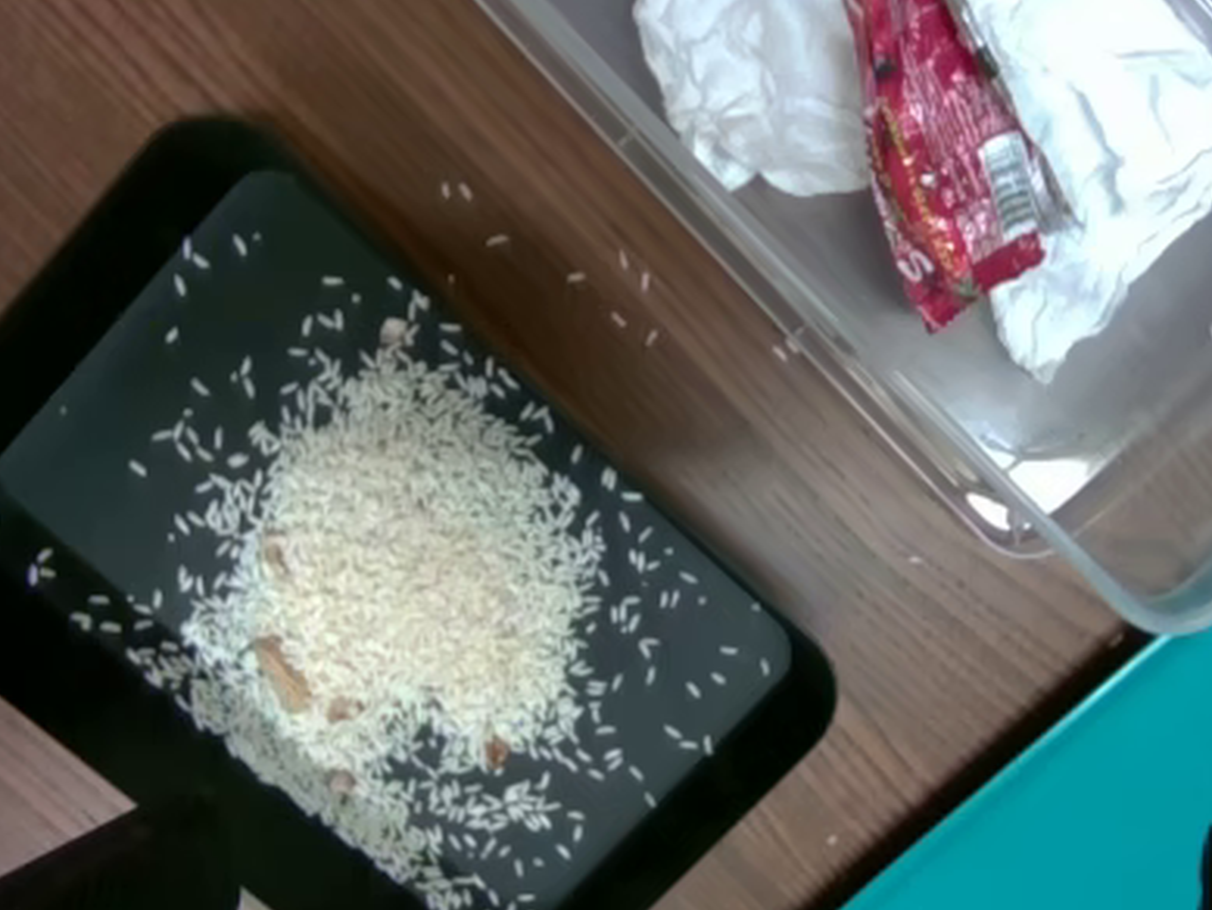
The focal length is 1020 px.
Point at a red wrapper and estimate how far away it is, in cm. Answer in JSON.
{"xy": [961, 197], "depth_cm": 31.8}
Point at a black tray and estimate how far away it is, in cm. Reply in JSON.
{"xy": [213, 247], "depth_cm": 33.1}
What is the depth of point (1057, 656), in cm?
37.4
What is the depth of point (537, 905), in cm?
37.4
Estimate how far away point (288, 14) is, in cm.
32.6
